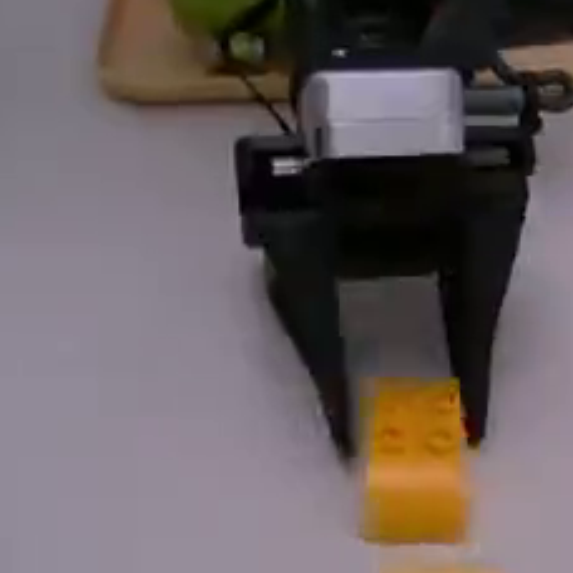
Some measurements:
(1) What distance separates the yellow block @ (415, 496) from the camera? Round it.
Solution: approx. 30 centimetres
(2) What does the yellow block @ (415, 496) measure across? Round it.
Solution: approx. 3 centimetres
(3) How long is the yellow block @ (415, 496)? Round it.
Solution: approx. 5 centimetres
